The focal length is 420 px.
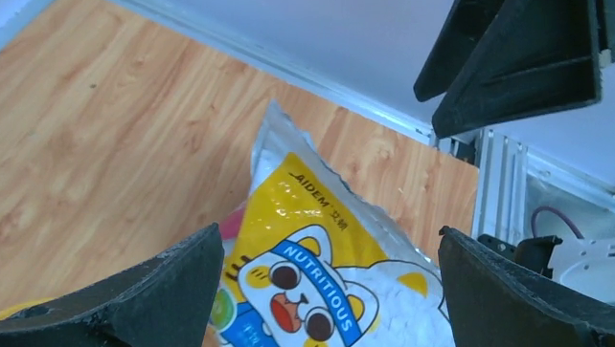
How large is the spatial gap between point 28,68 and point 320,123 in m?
0.40

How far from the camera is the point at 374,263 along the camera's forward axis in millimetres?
301

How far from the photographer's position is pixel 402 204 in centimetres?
61.4

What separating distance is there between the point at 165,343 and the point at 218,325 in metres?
0.27

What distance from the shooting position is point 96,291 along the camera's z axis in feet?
0.30

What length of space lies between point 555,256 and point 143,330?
1.556ft

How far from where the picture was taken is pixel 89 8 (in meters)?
0.65

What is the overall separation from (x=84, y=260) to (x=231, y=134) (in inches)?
9.60

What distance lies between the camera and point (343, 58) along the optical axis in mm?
716

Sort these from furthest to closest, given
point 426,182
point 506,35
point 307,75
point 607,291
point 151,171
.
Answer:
point 307,75 > point 426,182 > point 151,171 > point 607,291 > point 506,35

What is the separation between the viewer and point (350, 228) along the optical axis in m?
0.31

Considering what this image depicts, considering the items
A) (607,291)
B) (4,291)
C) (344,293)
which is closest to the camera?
(344,293)

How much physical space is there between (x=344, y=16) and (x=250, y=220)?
0.44 meters

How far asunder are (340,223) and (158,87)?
0.41 m

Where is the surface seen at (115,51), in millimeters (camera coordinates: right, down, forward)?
(-277, -177, 620)

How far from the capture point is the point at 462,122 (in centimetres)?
21.7

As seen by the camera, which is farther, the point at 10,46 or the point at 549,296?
the point at 10,46

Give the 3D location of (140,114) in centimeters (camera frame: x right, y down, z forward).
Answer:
(-22.7, -8.1, 58.1)

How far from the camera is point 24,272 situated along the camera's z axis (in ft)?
1.51

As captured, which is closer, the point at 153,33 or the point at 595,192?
the point at 153,33

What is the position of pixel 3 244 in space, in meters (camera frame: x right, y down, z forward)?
(-0.332, 0.078, 0.468)

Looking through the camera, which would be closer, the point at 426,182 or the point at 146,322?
the point at 146,322

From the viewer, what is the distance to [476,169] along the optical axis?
680 millimetres
